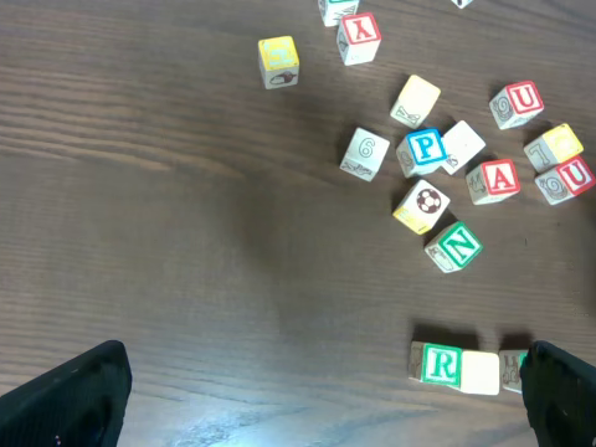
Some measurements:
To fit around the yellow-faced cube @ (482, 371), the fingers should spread 0.030 m.
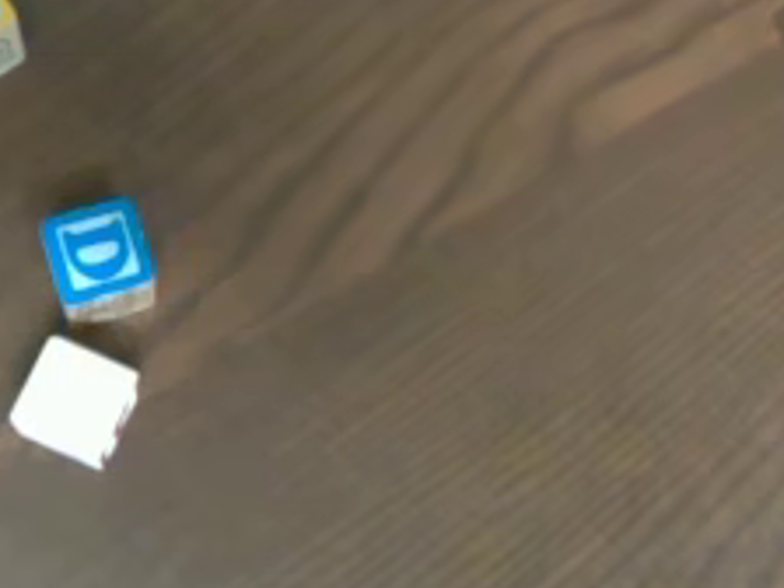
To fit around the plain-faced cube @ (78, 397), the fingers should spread 0.033 m.
